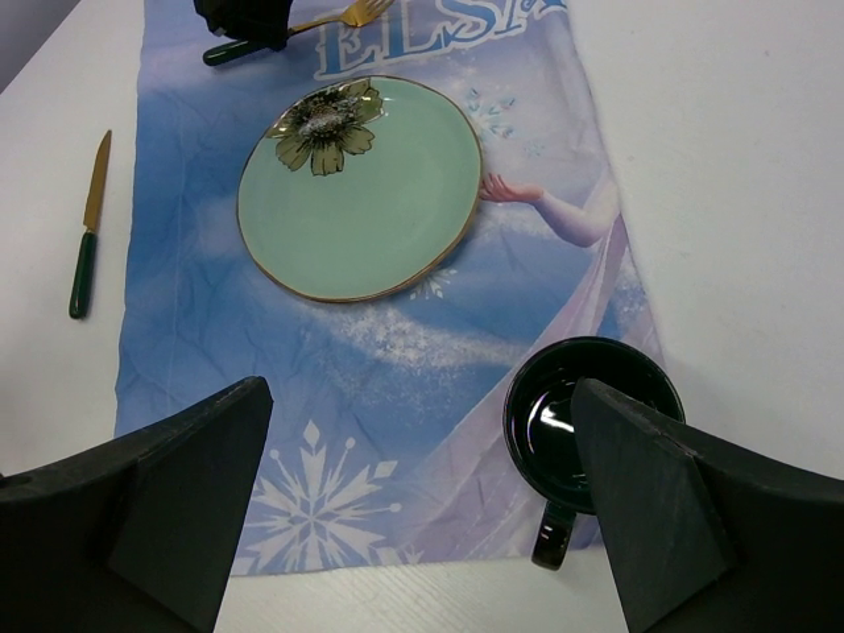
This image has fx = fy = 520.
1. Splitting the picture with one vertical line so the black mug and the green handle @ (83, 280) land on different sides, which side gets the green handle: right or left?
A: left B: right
A
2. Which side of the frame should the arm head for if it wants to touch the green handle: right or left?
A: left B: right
A
